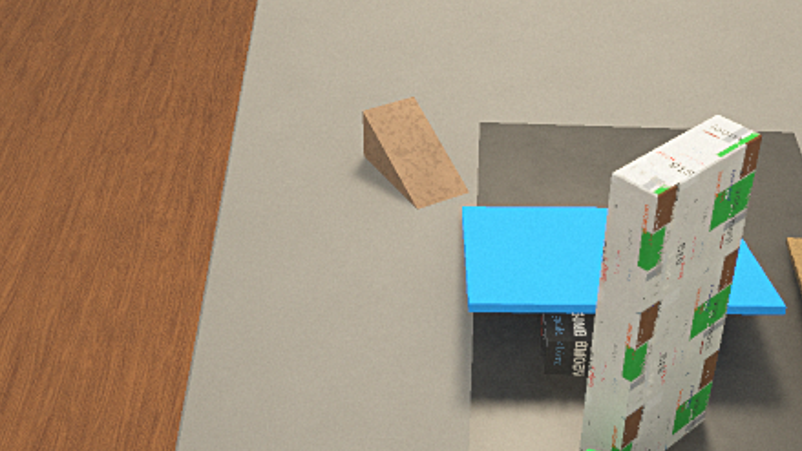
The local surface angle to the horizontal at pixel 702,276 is 90 degrees.
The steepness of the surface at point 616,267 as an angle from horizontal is 90 degrees.
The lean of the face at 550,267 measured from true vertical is 76 degrees.
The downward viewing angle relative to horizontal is 35 degrees.
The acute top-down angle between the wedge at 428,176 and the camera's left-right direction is 61 degrees.
